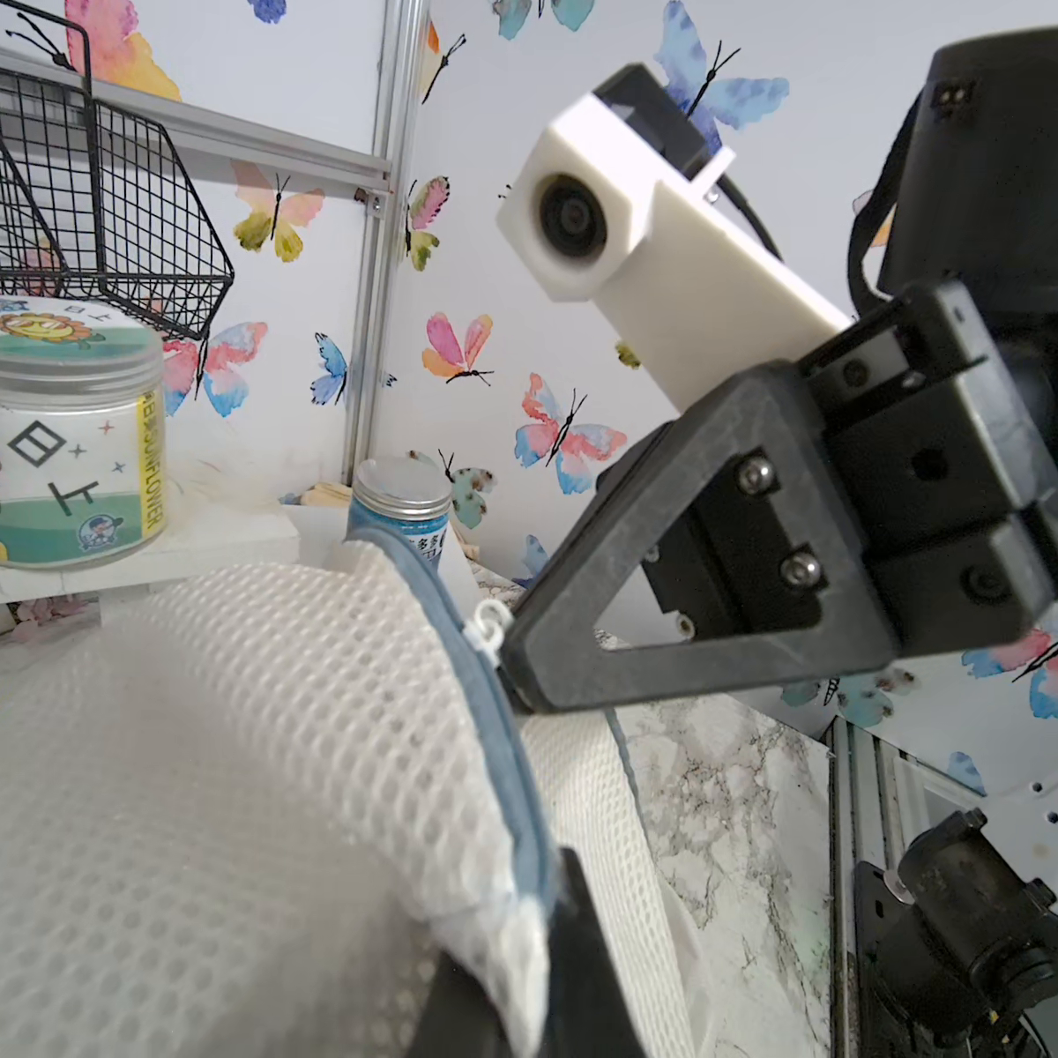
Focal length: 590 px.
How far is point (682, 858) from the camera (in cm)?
49.8
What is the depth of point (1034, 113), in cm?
12.7
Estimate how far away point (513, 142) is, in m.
0.659
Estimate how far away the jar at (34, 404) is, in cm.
23.7
